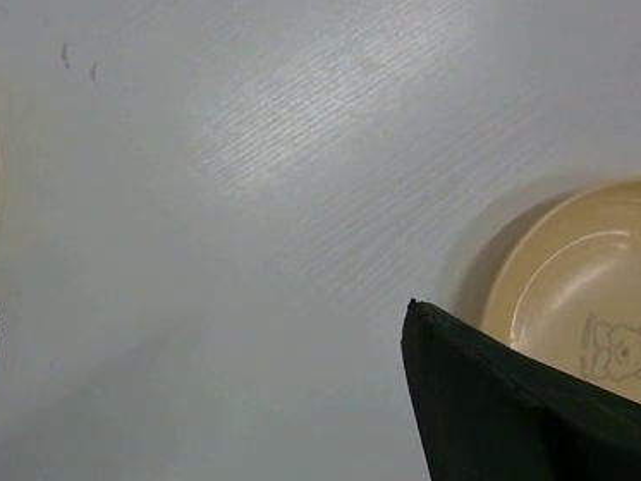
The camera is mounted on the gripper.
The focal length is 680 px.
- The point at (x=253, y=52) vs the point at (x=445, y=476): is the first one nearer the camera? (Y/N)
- N
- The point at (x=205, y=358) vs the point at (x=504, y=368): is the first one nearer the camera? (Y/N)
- N
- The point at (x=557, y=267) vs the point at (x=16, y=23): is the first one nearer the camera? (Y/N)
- N
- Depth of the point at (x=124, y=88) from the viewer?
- approximately 0.340 m
